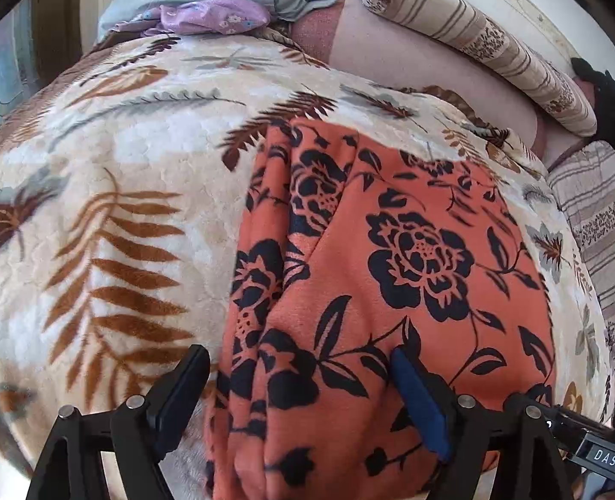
Can you tell how far the spot at pixel (124, 158) is from the camera? (in millimetres)
=> 176 millimetres
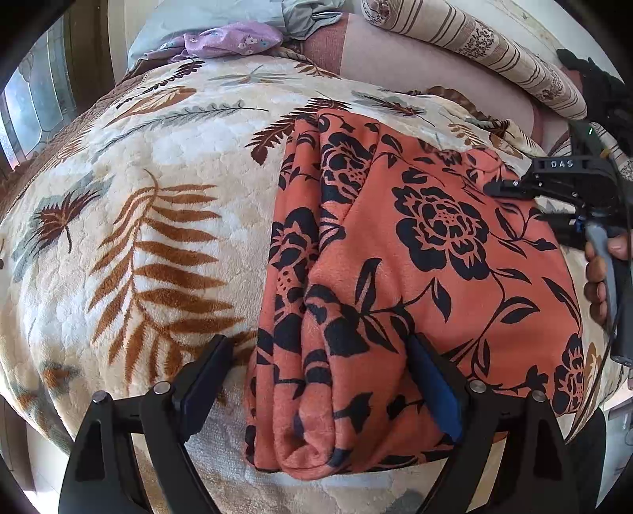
Can you tell how far the spot at pixel (427, 98) is from the camera? (in millimetres)
=> 429 millimetres
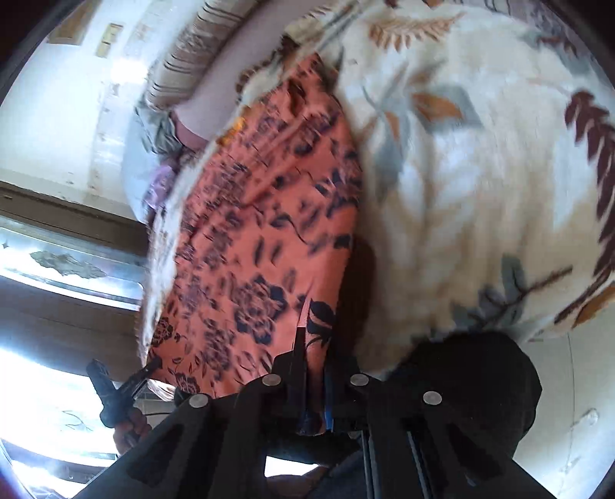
Can you tell how far the spot at pixel (399, 367) is from the camera? (in millimetres)
=> 139 millimetres
